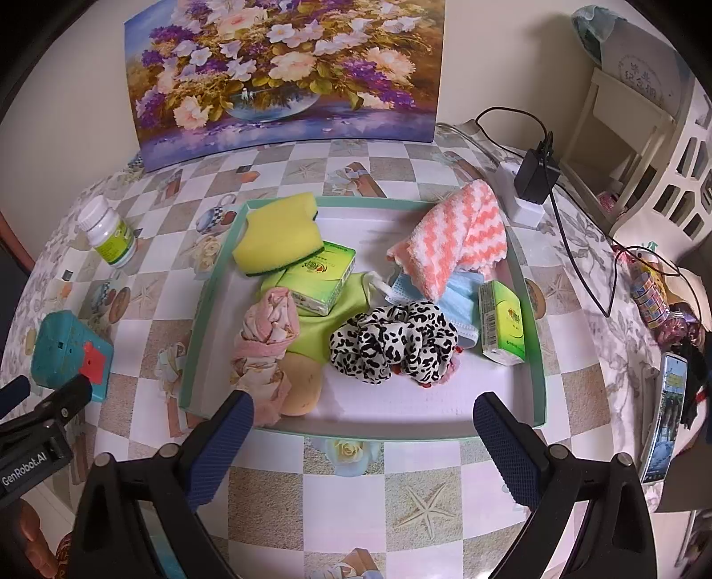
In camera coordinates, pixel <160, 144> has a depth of 35.6 centimeters.
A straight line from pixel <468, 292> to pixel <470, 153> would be 32.1 centimeters long.
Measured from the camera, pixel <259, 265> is 21.6 centimeters away.
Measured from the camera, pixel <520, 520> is 15.3 centimeters away.
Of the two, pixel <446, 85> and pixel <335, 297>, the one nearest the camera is pixel <335, 297>.
